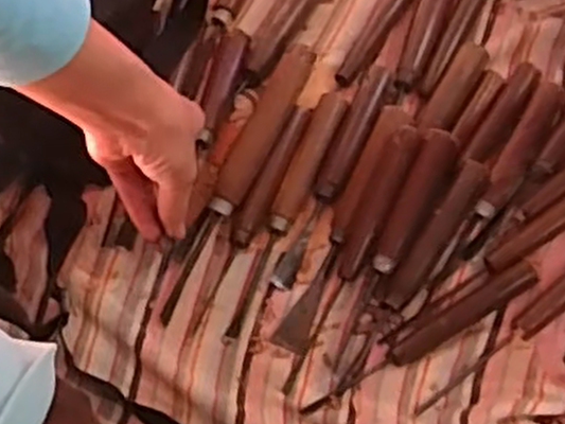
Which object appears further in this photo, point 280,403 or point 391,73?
point 391,73

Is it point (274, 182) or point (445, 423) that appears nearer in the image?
point (445, 423)

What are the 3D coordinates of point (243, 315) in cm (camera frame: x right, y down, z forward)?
(-2.5, 6.6, 54.7)

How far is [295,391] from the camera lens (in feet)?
1.725

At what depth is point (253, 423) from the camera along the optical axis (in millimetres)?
515

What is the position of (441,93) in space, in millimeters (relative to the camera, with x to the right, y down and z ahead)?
(112, -83, 597)

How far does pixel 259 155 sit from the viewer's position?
574mm

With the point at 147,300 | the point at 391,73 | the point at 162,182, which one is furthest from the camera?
the point at 391,73

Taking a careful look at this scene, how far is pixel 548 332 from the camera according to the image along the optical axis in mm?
546

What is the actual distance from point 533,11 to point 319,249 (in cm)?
25.8

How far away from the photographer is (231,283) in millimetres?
559

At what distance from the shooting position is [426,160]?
1.847ft

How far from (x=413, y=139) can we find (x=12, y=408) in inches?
13.16

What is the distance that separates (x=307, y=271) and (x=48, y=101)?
0.210 m

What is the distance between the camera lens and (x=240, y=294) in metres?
0.556

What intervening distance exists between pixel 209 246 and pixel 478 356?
187mm

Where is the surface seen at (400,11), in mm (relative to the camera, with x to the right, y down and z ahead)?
(90, -153, 645)

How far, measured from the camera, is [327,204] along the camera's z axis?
0.574 m

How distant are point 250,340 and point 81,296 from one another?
4.47 inches

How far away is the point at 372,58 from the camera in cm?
62.9

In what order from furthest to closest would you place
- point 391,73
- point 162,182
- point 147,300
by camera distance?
point 391,73 → point 147,300 → point 162,182

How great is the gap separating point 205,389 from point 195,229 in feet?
0.347
